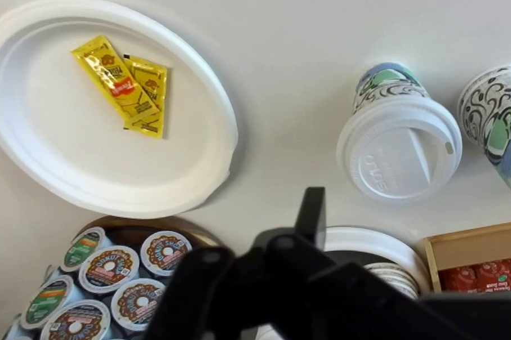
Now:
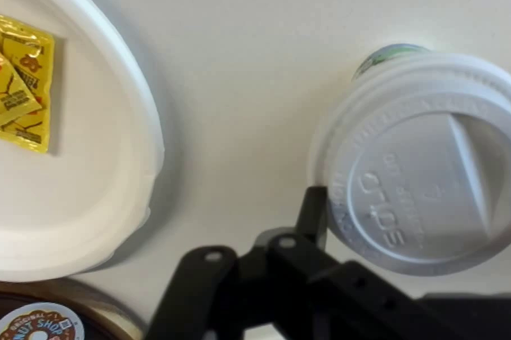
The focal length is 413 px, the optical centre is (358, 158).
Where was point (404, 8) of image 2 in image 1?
[387, 40]
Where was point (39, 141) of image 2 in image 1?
[156, 130]
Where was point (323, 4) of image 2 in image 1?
[335, 39]
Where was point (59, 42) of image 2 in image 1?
[169, 70]
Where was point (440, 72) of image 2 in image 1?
[399, 108]
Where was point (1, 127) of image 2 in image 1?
[133, 123]
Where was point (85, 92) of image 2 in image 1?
[185, 100]
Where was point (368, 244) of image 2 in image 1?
[369, 189]
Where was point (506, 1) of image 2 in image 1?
[452, 32]
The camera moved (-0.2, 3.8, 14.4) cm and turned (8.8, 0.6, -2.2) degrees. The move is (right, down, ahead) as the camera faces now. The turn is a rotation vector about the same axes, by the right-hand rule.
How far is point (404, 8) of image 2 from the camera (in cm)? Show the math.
Match in image 1: (387, 40)
Lens distortion: small
With the camera's turn undone = (387, 40) rotated by (-8.8, -0.6, 2.2) degrees = (385, 107)
Parallax in y = 107 - 8 = 99 px
Pixels from centre = 107 - 158 = -51 px
Depth = (focal length × move down - pixels from centre × move ahead) / parallax = (413 × 3.8 - (-51) × 14.4) / 99 = (1569.4 - (-734.4)) / 99 = 2303.8 / 99 = 23.3 cm
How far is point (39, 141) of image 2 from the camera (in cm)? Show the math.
Match in image 1: (156, 130)
Lens distortion: small
With the camera's turn undone = (156, 130) rotated by (-8.8, -0.6, 2.2) degrees = (151, 186)
Parallax in x = 151 - 39 = 112 px
Pixels from centre = 151 - 358 = -207 px
Depth = (focal length × move right - pixels from centre × move ahead) / parallax = (413 × (-0.2) - (-207) × 14.4) / 112 = (-82.6 - (-2980.8)) / 112 = 2898.2 / 112 = 25.9 cm
